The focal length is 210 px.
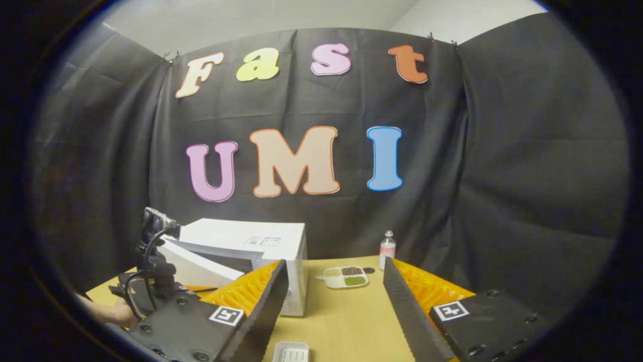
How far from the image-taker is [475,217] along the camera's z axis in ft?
2.449

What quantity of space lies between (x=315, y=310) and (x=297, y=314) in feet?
0.264

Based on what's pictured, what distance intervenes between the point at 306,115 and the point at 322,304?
0.877 metres

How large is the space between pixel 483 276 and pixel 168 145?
1.888m

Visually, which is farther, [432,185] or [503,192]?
[432,185]

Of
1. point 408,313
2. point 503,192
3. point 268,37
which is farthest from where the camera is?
point 268,37

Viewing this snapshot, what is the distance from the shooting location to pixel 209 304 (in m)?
0.069

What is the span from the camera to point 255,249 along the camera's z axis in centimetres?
48.6

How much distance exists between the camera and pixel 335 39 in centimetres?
85.0

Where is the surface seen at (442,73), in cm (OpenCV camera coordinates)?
(65.4, -67.5, 79.2)

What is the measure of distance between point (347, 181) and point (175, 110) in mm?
1087

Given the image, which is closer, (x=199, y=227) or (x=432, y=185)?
(x=199, y=227)

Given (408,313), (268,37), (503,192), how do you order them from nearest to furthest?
(408,313) → (503,192) → (268,37)

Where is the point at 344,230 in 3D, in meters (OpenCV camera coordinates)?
(0.107, 0.266, 0.913)

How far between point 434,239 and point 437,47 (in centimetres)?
130.7

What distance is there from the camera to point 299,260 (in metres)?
0.503

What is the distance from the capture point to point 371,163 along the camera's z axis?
88.2 centimetres

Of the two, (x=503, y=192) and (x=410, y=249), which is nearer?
(x=503, y=192)

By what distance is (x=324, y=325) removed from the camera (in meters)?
0.450

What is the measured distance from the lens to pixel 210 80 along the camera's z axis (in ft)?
2.803

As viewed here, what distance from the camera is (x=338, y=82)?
856mm

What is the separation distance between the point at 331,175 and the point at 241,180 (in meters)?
0.420

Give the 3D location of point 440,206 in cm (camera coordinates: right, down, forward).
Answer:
(61.4, 15.1, 89.6)
